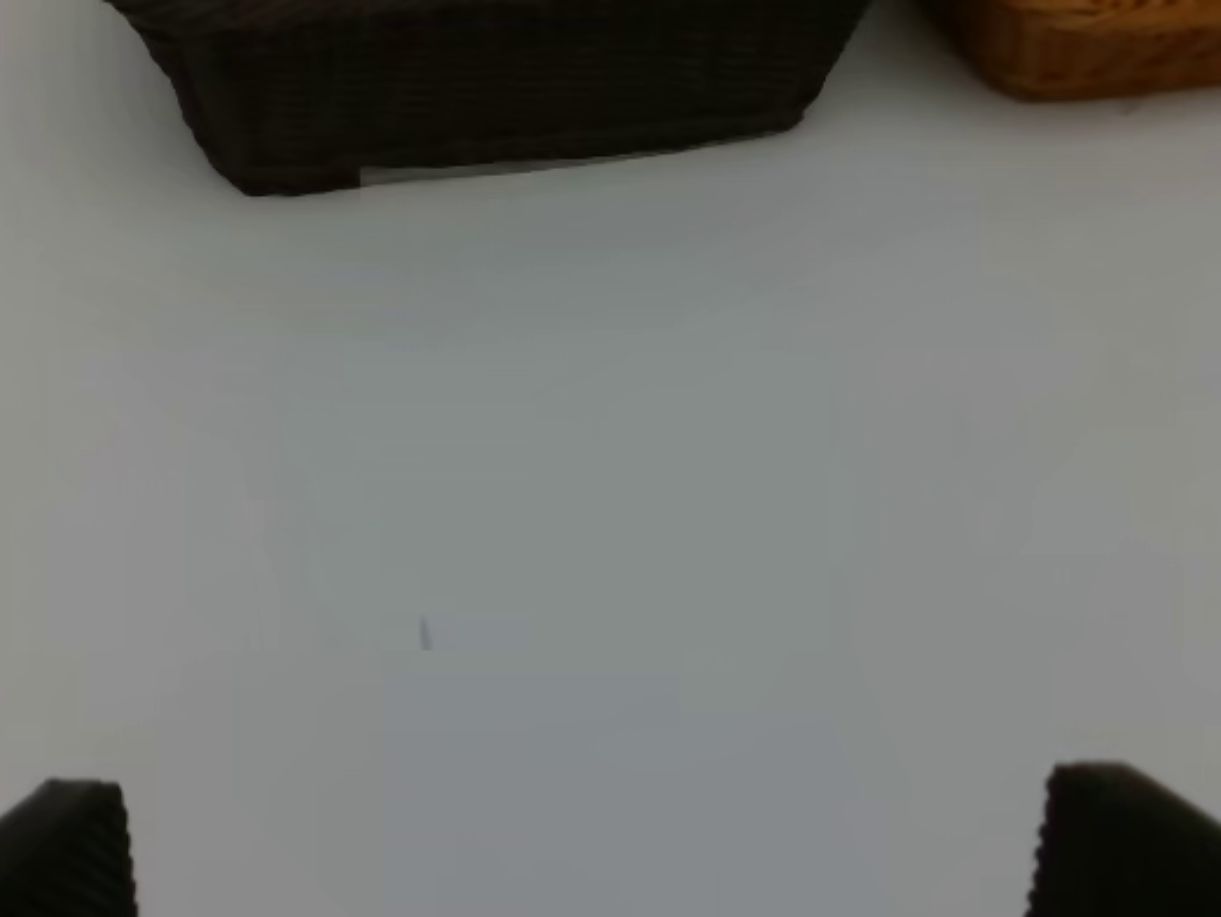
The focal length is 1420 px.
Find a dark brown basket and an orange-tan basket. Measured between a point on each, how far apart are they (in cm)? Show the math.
Dark brown basket: pixel (679, 43), depth ≈ 50.3 cm
Orange-tan basket: pixel (1042, 43), depth ≈ 56.9 cm
Offset across the image ≈ 15.2 cm
Depth offset = 56.9 - 50.3 = 6.6 cm
Total distance = √(offset across the image² + depth offset²) = √(15.2² + 6.6²) = 16.6 cm
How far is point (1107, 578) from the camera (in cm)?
44.7
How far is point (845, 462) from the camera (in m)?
0.472
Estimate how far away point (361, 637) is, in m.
0.419
